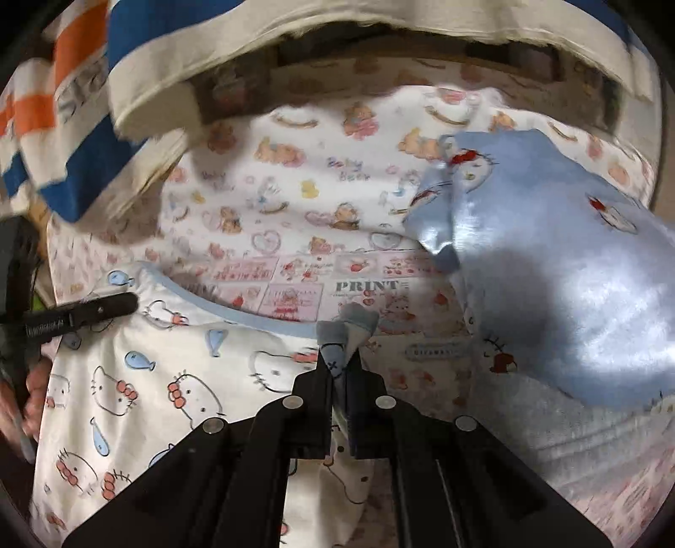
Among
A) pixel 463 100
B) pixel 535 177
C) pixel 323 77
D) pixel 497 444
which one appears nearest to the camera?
pixel 497 444

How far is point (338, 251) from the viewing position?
0.258m

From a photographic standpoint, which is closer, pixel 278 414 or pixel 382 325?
pixel 278 414

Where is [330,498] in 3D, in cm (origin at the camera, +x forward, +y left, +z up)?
(9.9, 0.4, -11.0)

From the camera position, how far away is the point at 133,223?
277mm

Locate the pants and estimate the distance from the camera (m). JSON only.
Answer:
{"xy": [139, 380], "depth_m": 0.119}

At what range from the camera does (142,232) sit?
0.287m

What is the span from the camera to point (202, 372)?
0.125m

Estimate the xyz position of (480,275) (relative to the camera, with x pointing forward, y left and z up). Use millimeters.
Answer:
(80, -49, 3)

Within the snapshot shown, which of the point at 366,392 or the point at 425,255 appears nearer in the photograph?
the point at 366,392

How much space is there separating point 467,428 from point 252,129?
0.825 ft

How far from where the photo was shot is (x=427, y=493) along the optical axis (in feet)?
0.133

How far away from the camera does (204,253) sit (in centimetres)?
29.7

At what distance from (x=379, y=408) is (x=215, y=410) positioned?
90 mm

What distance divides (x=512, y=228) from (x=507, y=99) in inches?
8.69

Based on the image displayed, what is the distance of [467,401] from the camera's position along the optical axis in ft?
0.424

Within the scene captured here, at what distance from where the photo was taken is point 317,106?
0.177 meters

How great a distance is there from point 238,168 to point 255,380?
0.192m
